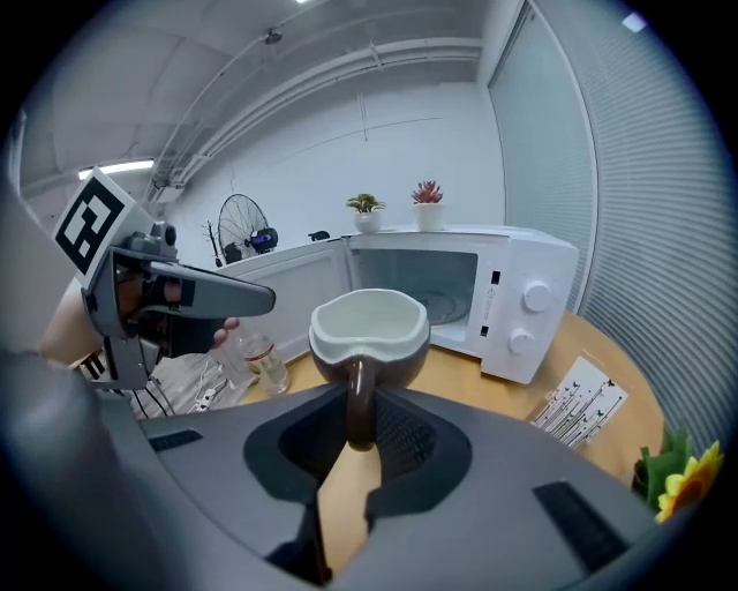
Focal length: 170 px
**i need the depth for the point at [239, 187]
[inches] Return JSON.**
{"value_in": 90.4}

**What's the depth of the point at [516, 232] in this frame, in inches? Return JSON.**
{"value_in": 8.5}

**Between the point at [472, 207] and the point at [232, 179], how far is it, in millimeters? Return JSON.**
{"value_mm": 3713}

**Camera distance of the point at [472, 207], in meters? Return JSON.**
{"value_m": 1.510}

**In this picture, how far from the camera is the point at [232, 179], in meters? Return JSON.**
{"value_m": 2.270}

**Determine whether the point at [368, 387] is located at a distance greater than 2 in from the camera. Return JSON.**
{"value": true}

